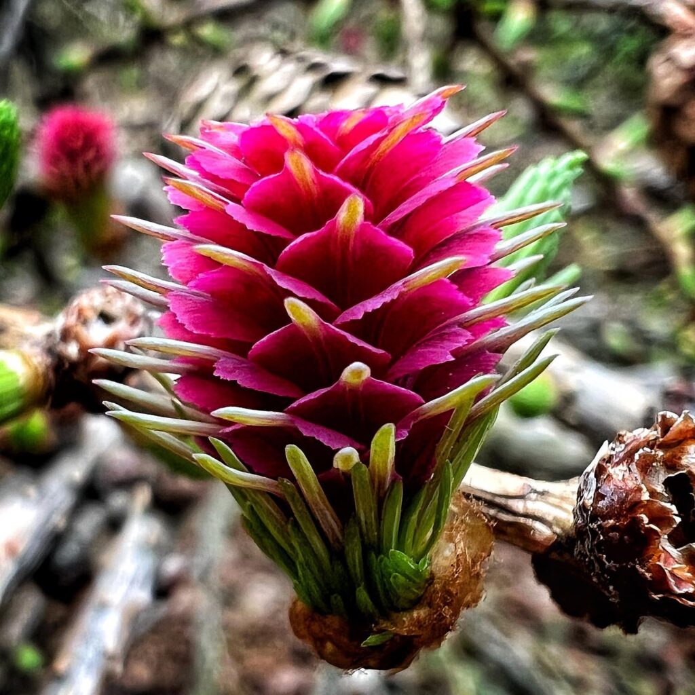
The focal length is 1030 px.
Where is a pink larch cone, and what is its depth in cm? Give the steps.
Position in the image: (335, 337)
Opposite edges: (330, 112), (343, 662)
Size in the image = √((343 − 330)² + (662 − 112)²) = 550 px
Physical size ≈ 2.3 cm
Depth = focal length × physical size / size in the image = 1030 × 2.3 / 550 = 4.3 cm
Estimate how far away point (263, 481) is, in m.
0.042
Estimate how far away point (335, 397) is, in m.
0.042
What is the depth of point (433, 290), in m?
0.042
